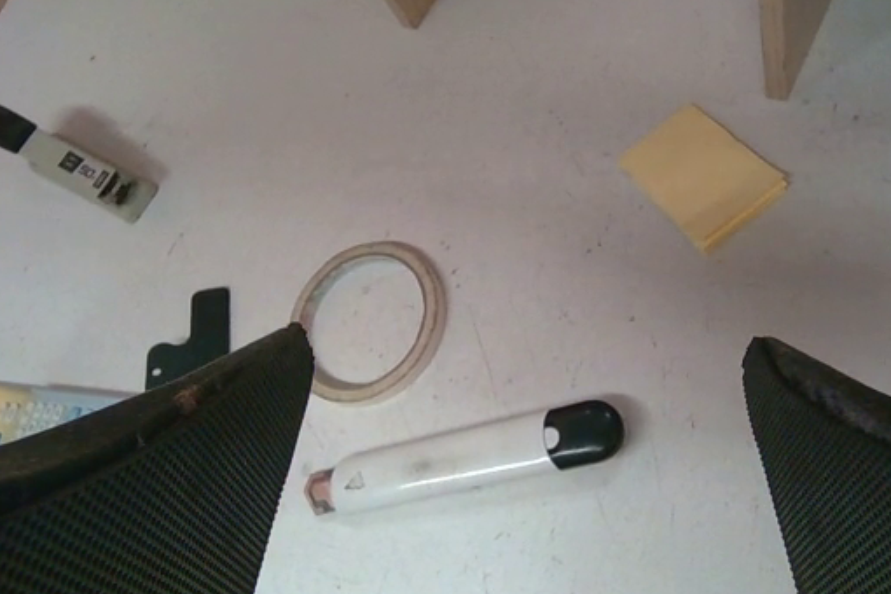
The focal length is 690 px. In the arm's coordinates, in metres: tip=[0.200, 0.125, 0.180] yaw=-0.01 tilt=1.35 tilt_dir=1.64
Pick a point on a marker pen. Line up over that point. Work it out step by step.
Marker pen: pixel (458, 460)
Spot straight below the gripper: (664, 481)
Offset right in the image ≈ -0.091 m
Offset up in the image ≈ 0.011 m
Image right, in the arm's axes = (cos(yaw), sin(yaw)) = (cos(-0.01), sin(-0.01)) = (1.000, -0.010)
Image up, in the arm's axes = (-sin(yaw), cos(yaw)) = (0.010, 1.000)
Move = offset right × image right + offset up × image up = -0.091 × (1.000, -0.010) + 0.011 × (0.010, 1.000) = (-0.091, 0.012) m
Goal = tip + move = (0.200, 0.125) + (-0.091, 0.012) = (0.109, 0.137) m
Length of the move = √((-0.091)² + 0.012²) = 0.092 m
Lined up before the move (within 0.02 m)? 0.092 ≥ 0.02, so no
